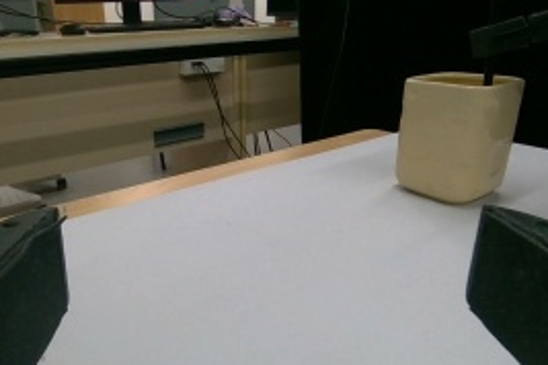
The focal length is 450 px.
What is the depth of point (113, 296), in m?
0.30
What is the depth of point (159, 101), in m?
1.55
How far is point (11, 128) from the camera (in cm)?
131.7
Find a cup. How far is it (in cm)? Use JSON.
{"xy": [458, 124], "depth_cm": 38.4}
